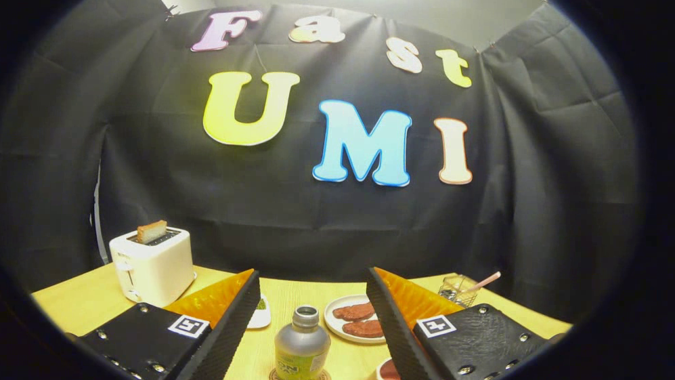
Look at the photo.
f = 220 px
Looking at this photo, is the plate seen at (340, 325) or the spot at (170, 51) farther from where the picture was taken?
Looking at the plate seen at (340, 325) and the spot at (170, 51), the one further back is the spot at (170, 51).
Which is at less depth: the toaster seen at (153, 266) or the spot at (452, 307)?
From the camera's viewpoint, the closer of the toaster seen at (153, 266) and the spot at (452, 307) is the spot at (452, 307).
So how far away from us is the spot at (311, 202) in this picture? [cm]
The spot at (311, 202) is at a depth of 63.7 cm.
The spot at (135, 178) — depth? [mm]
The spot at (135, 178) lies at roughly 513 mm from the camera.
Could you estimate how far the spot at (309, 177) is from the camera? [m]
The spot at (309, 177) lies at roughly 0.636 m from the camera.
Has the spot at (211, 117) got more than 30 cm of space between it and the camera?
Yep.
